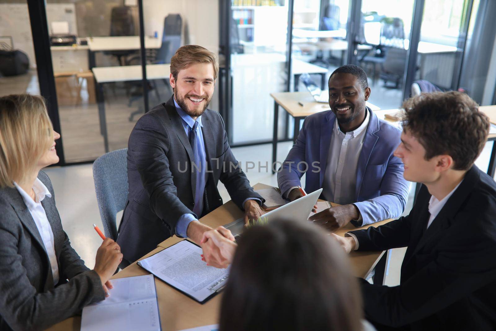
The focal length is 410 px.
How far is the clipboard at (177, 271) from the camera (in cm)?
142.8
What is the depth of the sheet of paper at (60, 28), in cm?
397.9
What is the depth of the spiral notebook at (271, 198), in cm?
211.3
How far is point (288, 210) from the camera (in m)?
1.564
